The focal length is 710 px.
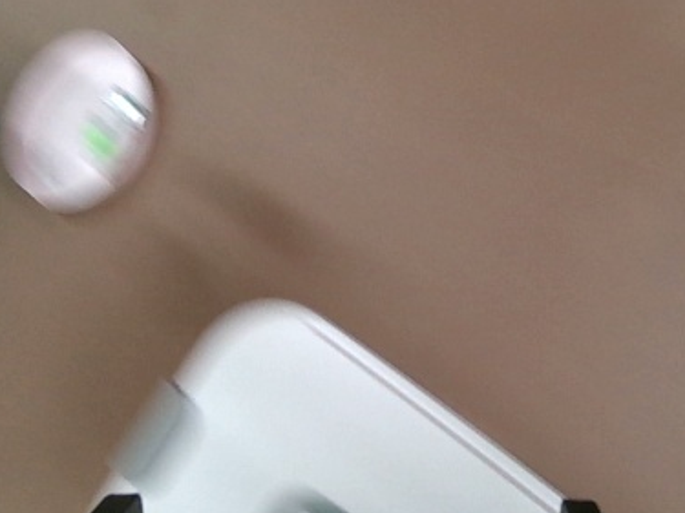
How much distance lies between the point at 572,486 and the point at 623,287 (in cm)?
14.4

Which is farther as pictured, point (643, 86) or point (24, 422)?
point (24, 422)

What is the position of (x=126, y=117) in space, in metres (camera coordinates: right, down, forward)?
(-0.226, -0.147, 0.769)

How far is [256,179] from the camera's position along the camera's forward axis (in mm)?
672

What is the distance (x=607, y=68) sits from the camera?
0.535 meters

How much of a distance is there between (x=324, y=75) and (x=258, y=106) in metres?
0.074

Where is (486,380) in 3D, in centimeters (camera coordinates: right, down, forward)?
(10.8, 9.3, 52.0)

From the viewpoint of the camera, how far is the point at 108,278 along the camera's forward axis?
73.0 cm

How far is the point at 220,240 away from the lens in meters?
0.674

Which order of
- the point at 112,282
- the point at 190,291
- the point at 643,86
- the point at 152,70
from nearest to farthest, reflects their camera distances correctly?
1. the point at 643,86
2. the point at 190,291
3. the point at 112,282
4. the point at 152,70

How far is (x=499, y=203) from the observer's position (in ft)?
1.804

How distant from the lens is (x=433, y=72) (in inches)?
24.01

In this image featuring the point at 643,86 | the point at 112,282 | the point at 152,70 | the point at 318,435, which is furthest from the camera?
the point at 152,70

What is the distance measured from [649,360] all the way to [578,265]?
0.278 ft

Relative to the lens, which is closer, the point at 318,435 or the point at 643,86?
the point at 318,435

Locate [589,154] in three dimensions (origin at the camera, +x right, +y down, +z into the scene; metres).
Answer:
(0.188, -0.078, 0.525)

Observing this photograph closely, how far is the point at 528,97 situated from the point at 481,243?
0.413 ft

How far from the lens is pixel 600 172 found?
51.7 cm

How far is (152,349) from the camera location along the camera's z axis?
0.681m

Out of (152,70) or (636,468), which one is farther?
(152,70)

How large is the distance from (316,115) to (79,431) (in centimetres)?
37.8

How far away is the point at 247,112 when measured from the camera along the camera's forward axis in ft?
2.292

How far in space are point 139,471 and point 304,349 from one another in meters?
0.138
